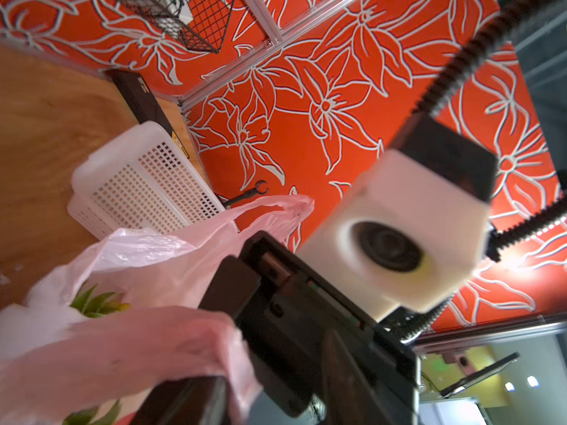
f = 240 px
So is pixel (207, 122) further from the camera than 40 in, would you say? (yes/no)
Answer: no
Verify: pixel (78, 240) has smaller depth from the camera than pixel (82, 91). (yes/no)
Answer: yes
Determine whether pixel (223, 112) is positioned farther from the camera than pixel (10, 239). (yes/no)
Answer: yes
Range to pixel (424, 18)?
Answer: about 25.8 in
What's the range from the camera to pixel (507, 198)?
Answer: about 26.2 in
